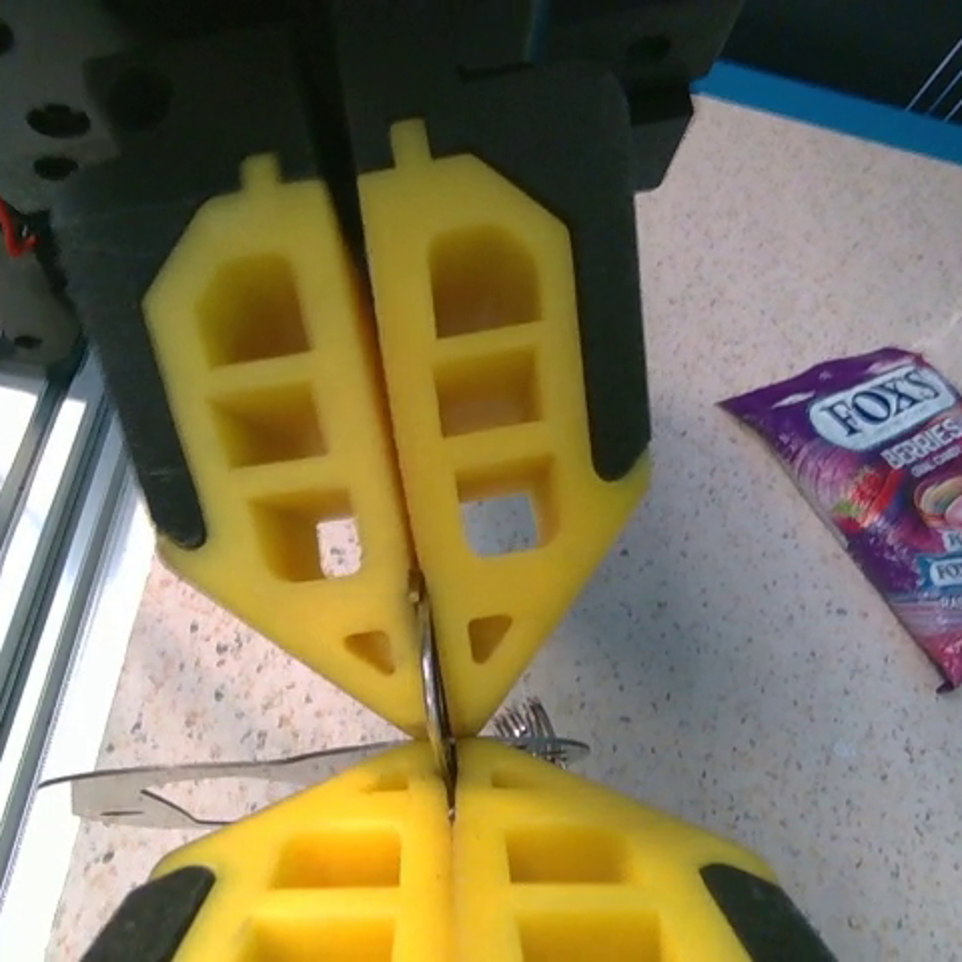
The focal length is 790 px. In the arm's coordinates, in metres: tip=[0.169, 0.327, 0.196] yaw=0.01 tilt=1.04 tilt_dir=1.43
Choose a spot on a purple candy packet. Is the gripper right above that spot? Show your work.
Purple candy packet: at (940, 512)
Where the gripper would land: (303, 904)
Error right in the picture ~ 0.273 m
Error up in the picture ~ 0.161 m
Picture right, in the arm's axes = (cos(yaw), sin(yaw)) = (cos(0.01), sin(0.01)) = (1.000, 0.010)
Picture up, in the arm's axes = (-sin(yaw), cos(yaw)) = (-0.010, 1.000)
Move = error right * picture right + error up * picture up = 0.273 * (1.000, 0.010) + 0.161 * (-0.010, 1.000) = (0.271, 0.164) m
Goal = tip + move = (0.169, 0.327) + (0.271, 0.164) = (0.440, 0.491) m
Length of the move = sqrt(0.271**2 + 0.164**2) = 0.317 m
Lined up (within 0.02 m)? 0.317 >= 0.02, so no
